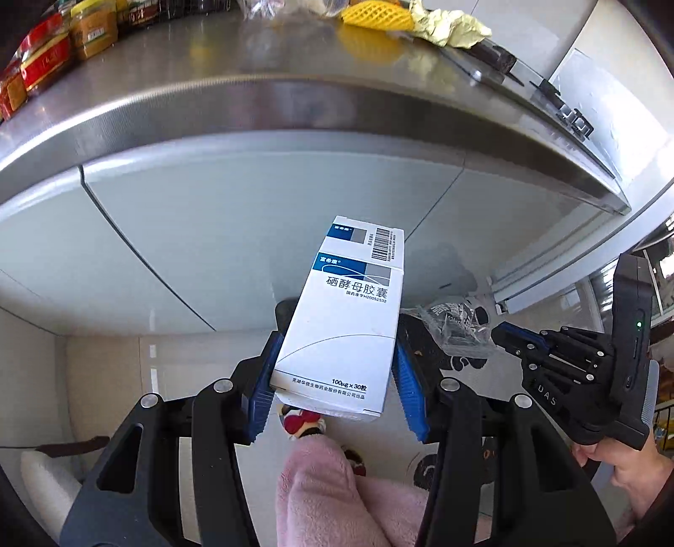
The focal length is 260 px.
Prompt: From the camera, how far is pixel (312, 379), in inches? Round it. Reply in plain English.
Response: Pixel (312, 379) sits 4 inches from the camera.

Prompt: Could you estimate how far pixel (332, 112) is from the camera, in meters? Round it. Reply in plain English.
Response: The distance from the camera to pixel (332, 112) is 0.13 meters.

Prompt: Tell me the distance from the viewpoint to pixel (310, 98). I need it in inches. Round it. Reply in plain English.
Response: Seen from the camera, pixel (310, 98) lies at a depth of 5 inches.

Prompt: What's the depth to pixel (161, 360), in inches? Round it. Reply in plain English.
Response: Pixel (161, 360) appears at a camera distance of 27 inches.

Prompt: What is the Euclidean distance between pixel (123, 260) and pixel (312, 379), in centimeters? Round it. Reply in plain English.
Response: Pixel (312, 379) lies at a distance from pixel (123, 260) of about 33 centimeters.

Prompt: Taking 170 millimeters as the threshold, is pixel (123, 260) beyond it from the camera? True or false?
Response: True

